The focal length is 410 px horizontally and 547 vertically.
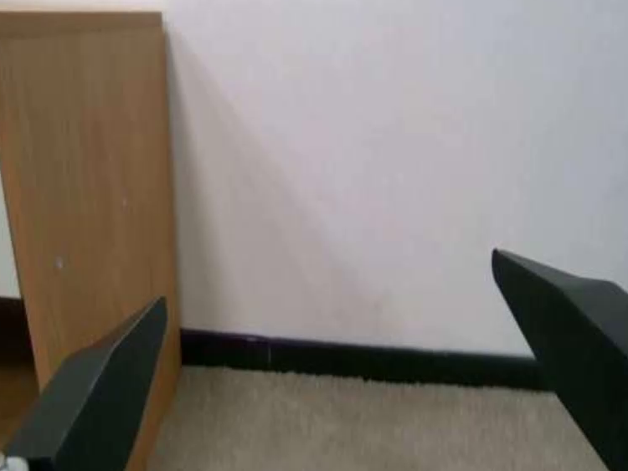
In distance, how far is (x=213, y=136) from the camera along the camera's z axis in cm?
60.8

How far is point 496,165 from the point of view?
0.616m

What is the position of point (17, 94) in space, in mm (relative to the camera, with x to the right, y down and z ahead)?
(-216, -77, 287)

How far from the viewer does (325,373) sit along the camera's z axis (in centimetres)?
74.0

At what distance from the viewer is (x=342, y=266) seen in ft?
2.204

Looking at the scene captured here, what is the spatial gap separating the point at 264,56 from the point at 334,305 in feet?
1.063

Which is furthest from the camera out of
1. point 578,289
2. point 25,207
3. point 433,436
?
point 433,436

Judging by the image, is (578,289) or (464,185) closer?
(578,289)

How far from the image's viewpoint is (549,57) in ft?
1.868

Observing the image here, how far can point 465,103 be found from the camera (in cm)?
58.9

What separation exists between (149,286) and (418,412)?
18.40 inches

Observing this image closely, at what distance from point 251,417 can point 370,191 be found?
0.339 metres

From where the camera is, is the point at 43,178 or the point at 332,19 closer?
the point at 43,178

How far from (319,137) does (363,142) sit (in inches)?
2.62

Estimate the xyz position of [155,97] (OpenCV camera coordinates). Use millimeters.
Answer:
(-215, -140, 541)

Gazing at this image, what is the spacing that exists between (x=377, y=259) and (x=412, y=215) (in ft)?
0.255

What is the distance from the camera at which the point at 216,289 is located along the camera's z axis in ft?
2.265

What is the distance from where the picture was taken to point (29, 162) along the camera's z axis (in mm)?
304

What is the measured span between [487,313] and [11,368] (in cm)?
74.4

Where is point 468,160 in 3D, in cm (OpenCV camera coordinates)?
(23.2, -8.5, 61.5)

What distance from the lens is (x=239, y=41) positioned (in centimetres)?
56.7

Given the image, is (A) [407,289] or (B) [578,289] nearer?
(B) [578,289]

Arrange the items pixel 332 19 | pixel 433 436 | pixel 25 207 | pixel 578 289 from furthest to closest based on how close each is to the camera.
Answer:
pixel 433 436 > pixel 332 19 > pixel 25 207 > pixel 578 289
